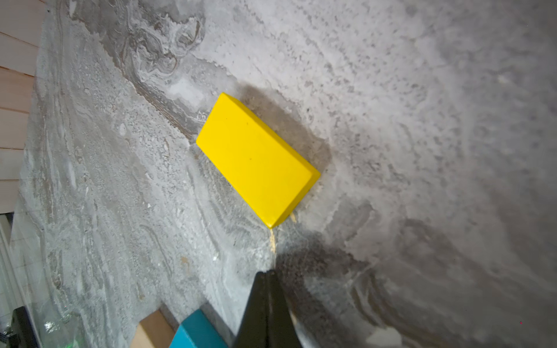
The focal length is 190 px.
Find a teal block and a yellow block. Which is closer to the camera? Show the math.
Teal block: pixel (196, 334), depth ≈ 10.9 cm
Yellow block: pixel (267, 172), depth ≈ 8.4 cm
Depths: 8.4 < 10.9
Answer: yellow block
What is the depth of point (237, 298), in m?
0.110
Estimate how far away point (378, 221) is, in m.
0.078
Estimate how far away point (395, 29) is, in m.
0.075
